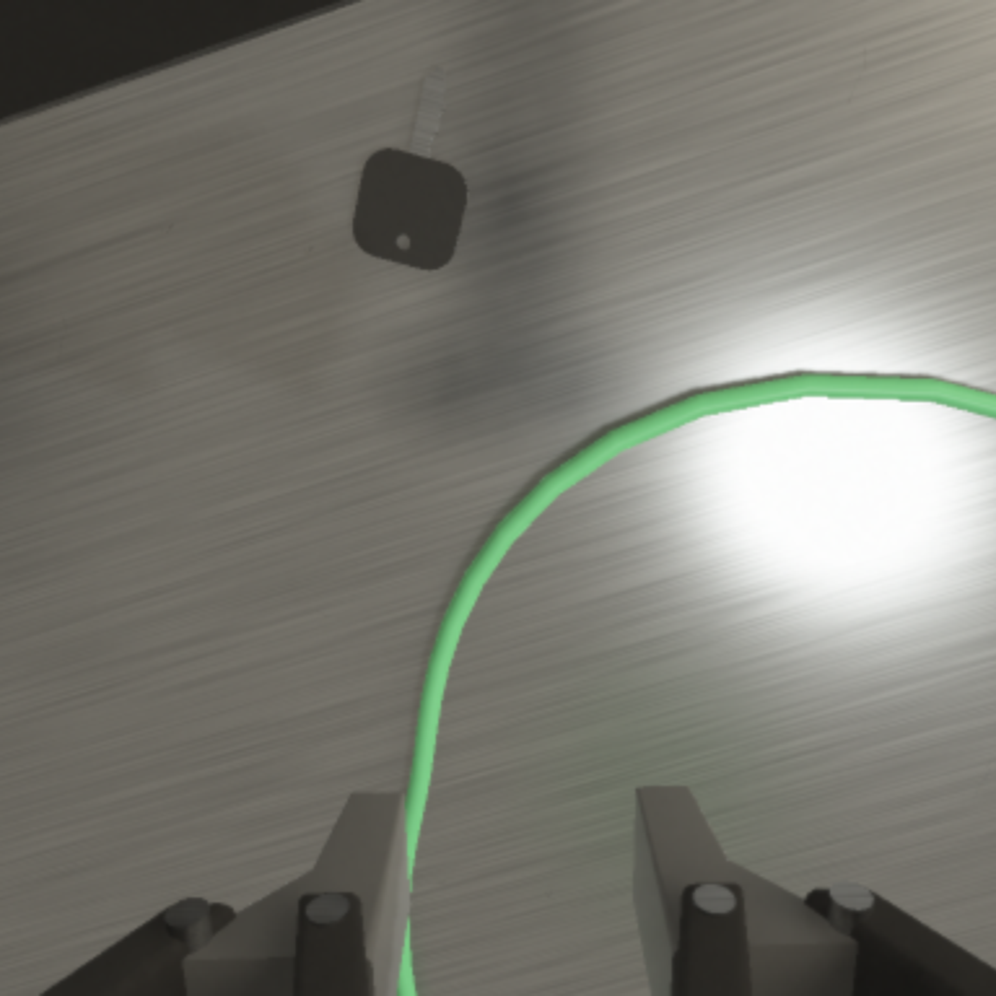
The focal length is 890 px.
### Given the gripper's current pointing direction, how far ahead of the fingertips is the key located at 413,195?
14.0 centimetres

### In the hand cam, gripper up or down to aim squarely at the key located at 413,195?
Up

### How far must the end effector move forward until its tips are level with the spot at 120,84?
14.1 centimetres

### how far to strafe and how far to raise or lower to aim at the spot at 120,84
10.0 centimetres to the left, 12.1 centimetres up

